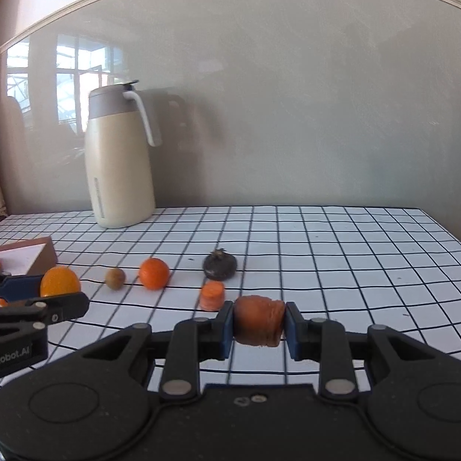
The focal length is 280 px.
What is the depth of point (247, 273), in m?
0.361
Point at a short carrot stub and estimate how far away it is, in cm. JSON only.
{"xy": [212, 295], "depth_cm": 28.5}
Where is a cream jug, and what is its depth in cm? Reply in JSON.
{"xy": [121, 157], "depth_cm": 44.6}
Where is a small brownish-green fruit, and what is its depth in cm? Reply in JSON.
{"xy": [115, 278], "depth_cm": 31.6}
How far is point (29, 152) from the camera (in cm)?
56.5
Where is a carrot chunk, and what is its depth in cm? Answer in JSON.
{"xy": [258, 319], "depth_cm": 12.6}
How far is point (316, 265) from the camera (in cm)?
37.7
